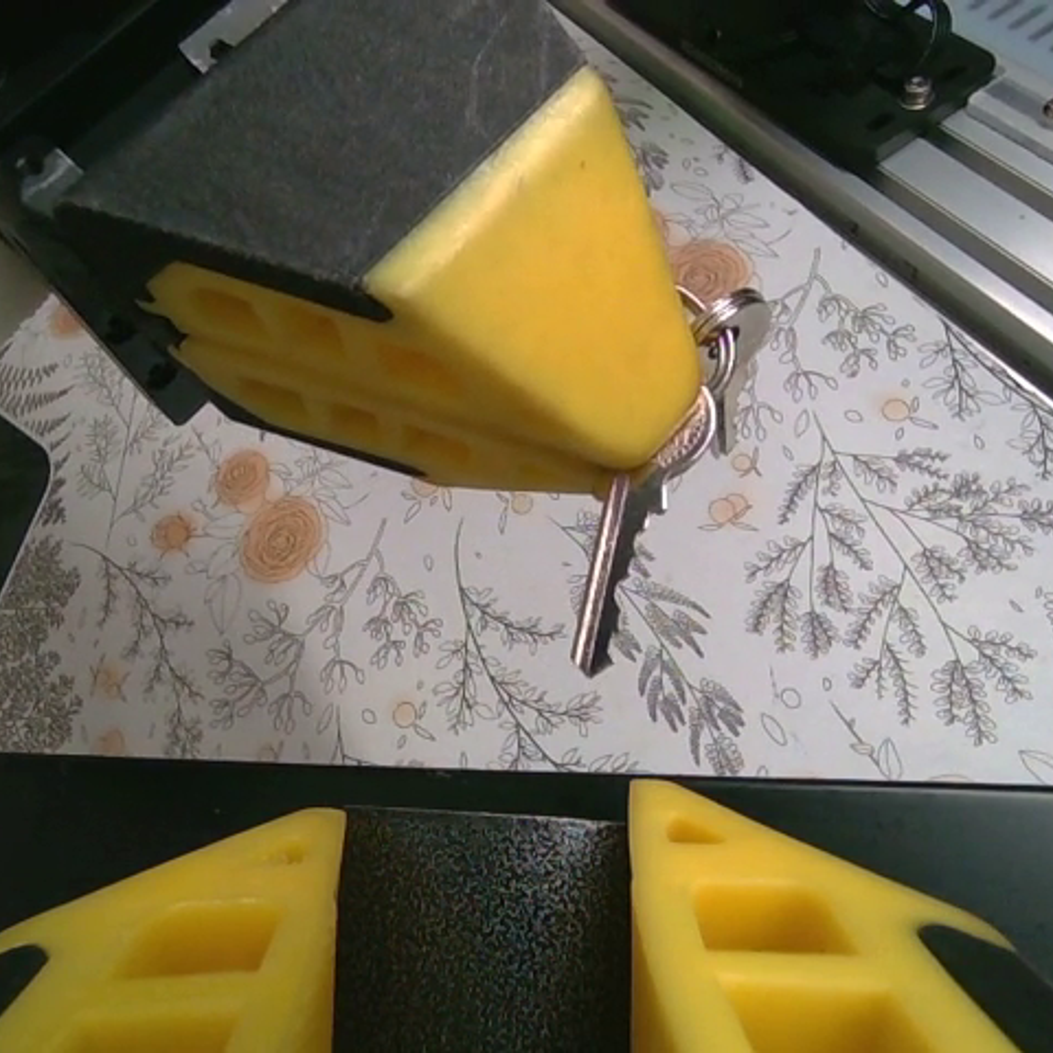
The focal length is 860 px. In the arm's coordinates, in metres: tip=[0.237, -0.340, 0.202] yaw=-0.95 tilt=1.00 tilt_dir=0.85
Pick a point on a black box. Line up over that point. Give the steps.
Black box: pixel (477, 922)
Spot straight below the gripper: (478, 840)
Offset right in the picture ≈ 0.004 m
Offset up in the picture ≈ -0.009 m
Picture right, in the arm's axes = (cos(yaw), sin(yaw)) = (cos(-0.95), sin(-0.95)) = (0.582, -0.813)
Picture up, in the arm's axes = (-sin(yaw), cos(yaw)) = (0.813, 0.582)
Move = offset right · picture right + offset up · picture up = 0.004 · (0.582, -0.813) + (-0.009) · (0.813, 0.582) = (-0.005, -0.008) m
Target = tip + move = (0.237, -0.340) + (-0.005, -0.008) = (0.232, -0.348) m
Length of the move = √((-0.005)² + (-0.008)²) = 0.009 m
Lined up to begin with (within 0.02 m)? 0.009 < 0.02, so yes
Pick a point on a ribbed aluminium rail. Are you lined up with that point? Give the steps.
Ribbed aluminium rail: pixel (981, 154)
Spot straight below the gripper: (478, 840)
Offset right in the picture ≈ 0.149 m
Offset up in the picture ≈ 0.273 m
Picture right, in the arm's axes = (cos(yaw), sin(yaw)) = (cos(-0.95), sin(-0.95)) = (0.582, -0.813)
Picture up, in the arm's axes = (-sin(yaw), cos(yaw)) = (0.813, 0.582)
Move = offset right · picture right + offset up · picture up = 0.149 · (0.582, -0.813) + 0.273 · (0.813, 0.582) = (0.309, 0.038) m
Target = tip + move = (0.237, -0.340) + (0.309, 0.038) = (0.546, -0.302) m
Length of the move = √(0.309² + 0.038²) = 0.311 m
Lined up (within 0.02 m)? 0.311 ≥ 0.02, so no
